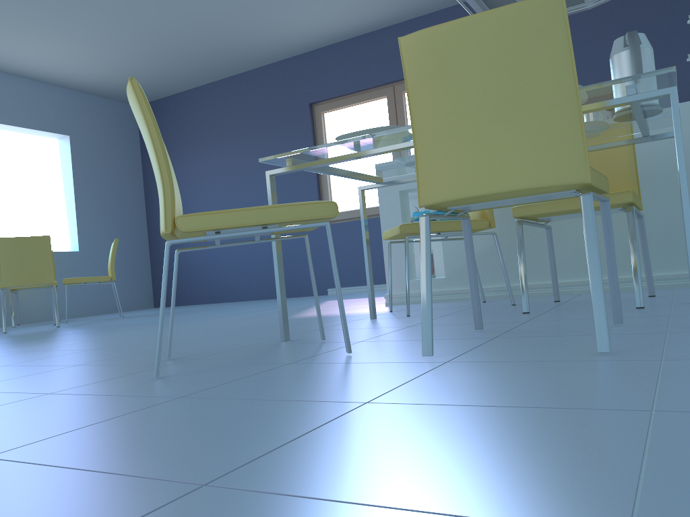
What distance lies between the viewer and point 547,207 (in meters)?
2.03

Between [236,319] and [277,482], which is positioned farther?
[236,319]

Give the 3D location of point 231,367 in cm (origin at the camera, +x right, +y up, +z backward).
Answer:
(-27, -26, -144)

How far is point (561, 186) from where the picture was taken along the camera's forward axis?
1.23 m

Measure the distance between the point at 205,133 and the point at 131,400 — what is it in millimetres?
6070

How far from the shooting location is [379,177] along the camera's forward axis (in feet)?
7.96

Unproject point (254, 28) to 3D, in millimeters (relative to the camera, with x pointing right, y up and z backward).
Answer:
(-825, 2095, -5440)

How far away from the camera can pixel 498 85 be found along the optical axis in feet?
4.00

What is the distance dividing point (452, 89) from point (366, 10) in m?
4.42

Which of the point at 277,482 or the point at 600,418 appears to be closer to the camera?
the point at 277,482

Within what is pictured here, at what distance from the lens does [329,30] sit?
5640 millimetres

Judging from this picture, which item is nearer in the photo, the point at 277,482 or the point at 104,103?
the point at 277,482

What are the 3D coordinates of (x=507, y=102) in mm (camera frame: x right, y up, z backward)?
(330, 318, -1219)

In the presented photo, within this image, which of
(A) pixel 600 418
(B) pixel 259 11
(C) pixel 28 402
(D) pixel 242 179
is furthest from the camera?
(D) pixel 242 179

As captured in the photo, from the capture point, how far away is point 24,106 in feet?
20.0

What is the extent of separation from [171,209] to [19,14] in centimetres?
442

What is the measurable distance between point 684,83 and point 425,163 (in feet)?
13.4

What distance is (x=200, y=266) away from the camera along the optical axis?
6.91 m

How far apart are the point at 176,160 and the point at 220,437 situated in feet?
21.9

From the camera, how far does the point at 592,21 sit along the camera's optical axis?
4.79 meters

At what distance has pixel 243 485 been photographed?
587 millimetres

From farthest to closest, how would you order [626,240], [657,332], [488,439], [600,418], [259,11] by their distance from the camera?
[259,11]
[626,240]
[657,332]
[600,418]
[488,439]

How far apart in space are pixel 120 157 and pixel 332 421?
6938 millimetres
